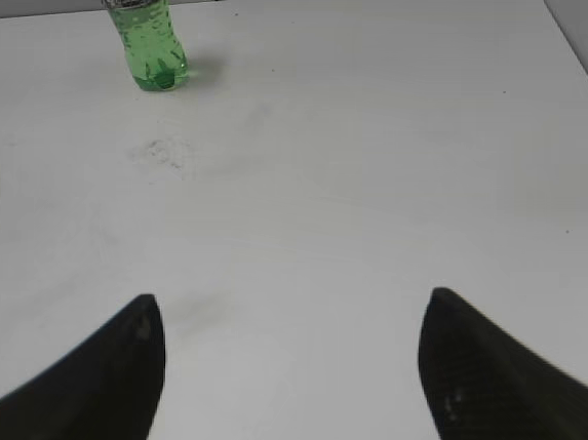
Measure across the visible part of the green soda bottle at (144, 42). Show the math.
Physical size ≈ 4.9 cm
Opposite edges: (126, 48), (174, 33)
Size in the image = √((174 - 126)² + (48 - 33)²) = 50 px
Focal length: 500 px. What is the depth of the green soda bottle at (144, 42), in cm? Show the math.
Distance = focal length · physical size / size in the image = 500 · 4.9 / 50 = 49.0 cm
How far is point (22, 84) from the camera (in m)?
0.557
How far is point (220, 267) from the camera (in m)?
0.403
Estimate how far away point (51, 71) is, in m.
0.567
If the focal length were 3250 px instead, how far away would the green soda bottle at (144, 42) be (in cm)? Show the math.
Distance = focal length · physical size / size in the image = 3250 · 4.9 / 50 = 318.5 cm
